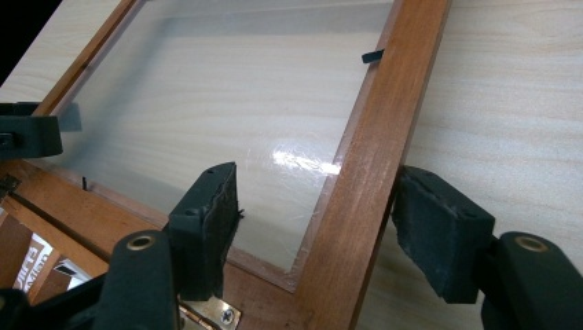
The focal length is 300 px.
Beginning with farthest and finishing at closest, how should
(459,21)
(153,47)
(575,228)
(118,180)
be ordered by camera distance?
(153,47) → (118,180) → (459,21) → (575,228)

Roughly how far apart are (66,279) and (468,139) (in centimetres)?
18.8

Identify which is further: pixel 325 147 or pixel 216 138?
pixel 216 138

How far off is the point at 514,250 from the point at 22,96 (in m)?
0.478

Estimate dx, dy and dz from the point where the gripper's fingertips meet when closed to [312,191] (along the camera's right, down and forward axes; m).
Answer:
(0.002, 0.007, 0.038)

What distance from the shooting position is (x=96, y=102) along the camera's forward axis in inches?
10.74

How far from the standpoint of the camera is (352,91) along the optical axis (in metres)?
0.164

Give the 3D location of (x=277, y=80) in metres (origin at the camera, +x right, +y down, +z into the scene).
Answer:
(-0.009, -0.054, 0.191)

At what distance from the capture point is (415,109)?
0.089m

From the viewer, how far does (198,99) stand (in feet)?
0.707

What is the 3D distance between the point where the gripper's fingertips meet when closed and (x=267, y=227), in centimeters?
5.2

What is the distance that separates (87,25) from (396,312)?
44.0 cm

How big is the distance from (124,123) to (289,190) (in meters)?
0.167

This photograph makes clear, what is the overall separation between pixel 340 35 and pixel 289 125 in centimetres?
6.7

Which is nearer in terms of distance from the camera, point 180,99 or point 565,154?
point 565,154

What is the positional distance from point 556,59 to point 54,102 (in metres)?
0.302

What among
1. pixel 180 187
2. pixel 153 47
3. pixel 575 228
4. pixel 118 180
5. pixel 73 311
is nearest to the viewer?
pixel 73 311

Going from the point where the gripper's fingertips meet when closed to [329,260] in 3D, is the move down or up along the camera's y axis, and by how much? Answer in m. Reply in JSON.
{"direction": "down", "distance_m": 0.019}

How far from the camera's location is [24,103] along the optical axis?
0.222 metres

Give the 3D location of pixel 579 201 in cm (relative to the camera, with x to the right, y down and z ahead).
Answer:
(10.3, 1.3, 10.6)

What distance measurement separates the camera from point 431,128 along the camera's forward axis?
0.454ft

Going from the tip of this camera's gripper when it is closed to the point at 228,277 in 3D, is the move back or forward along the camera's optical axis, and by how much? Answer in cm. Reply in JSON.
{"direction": "back", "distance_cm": 2.8}

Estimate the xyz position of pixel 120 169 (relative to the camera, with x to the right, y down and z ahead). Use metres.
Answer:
(-0.126, 0.004, 0.220)

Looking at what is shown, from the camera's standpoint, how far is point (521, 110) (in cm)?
12.5

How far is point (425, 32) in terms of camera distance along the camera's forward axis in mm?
100

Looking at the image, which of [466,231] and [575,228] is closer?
[466,231]

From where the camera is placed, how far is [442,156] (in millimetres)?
132
